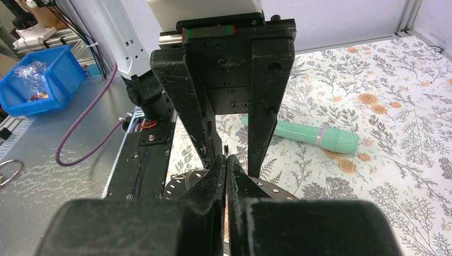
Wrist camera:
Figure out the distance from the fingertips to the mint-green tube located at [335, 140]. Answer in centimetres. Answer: I'd put it at 33.4 cm.
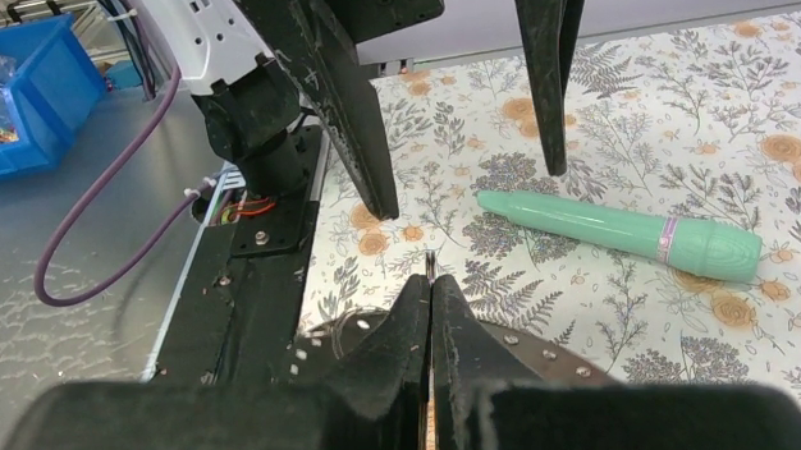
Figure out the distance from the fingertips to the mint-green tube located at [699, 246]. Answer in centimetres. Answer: I'd put it at 33.6 cm.
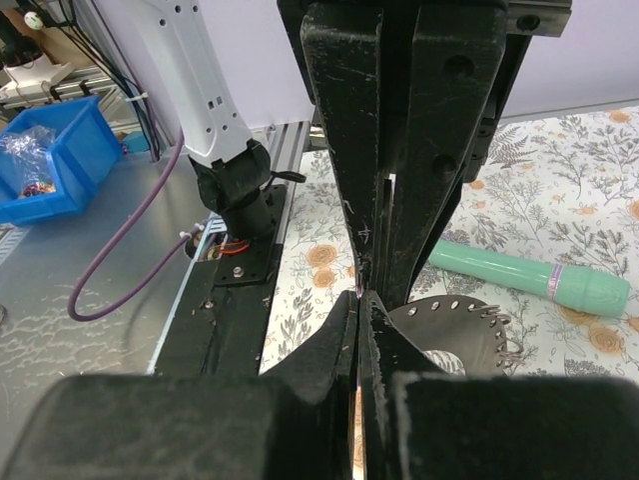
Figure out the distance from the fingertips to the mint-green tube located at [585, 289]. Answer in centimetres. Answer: I'd put it at 34.2 cm.
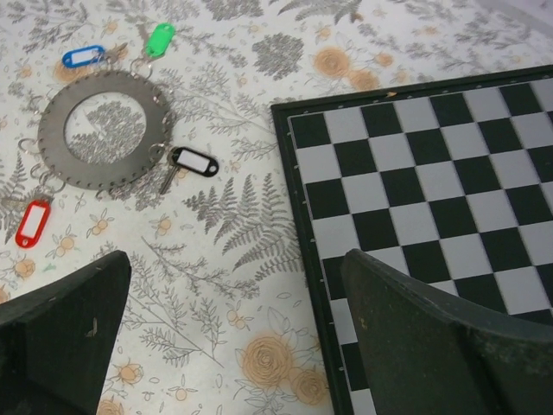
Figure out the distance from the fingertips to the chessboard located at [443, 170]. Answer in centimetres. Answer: I'd put it at 28.2 cm.
